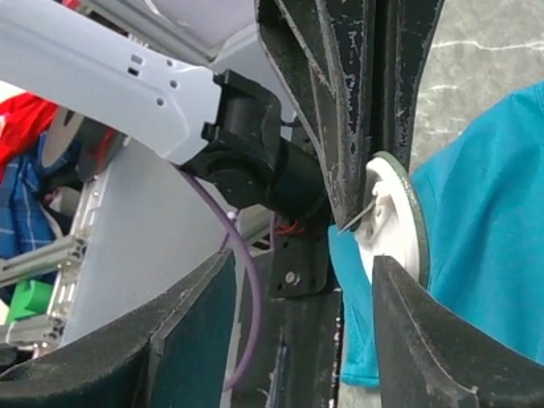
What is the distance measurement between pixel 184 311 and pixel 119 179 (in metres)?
0.813

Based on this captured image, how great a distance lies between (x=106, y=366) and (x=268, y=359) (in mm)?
444

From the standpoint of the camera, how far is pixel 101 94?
15.84 inches

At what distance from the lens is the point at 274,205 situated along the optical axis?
50.4 centimetres

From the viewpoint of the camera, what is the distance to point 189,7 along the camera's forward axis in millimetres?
770

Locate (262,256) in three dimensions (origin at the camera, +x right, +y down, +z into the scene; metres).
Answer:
(-0.008, 0.051, 0.568)

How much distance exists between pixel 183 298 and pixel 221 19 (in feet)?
2.361

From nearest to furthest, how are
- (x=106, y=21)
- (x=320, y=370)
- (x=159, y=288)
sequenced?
(x=320, y=370)
(x=159, y=288)
(x=106, y=21)

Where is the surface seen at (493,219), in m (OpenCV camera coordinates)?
(0.151, 0.010, 0.380)

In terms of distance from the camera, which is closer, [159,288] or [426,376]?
[426,376]

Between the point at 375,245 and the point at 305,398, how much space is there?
1.103 feet

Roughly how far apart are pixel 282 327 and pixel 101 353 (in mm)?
435

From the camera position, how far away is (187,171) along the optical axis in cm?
46.6

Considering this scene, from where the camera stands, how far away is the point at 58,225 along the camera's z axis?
108.1 cm

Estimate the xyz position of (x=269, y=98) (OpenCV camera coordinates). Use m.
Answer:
(-0.001, -0.087, 0.474)

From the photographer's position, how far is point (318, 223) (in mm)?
517

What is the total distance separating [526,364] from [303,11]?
0.412ft

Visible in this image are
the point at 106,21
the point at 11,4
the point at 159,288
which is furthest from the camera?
the point at 106,21

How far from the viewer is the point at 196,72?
17.17 inches

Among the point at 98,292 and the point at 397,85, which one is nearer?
the point at 397,85

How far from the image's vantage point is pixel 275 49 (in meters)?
0.189

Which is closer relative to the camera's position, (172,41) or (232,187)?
(232,187)

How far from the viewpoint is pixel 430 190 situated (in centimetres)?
43.1
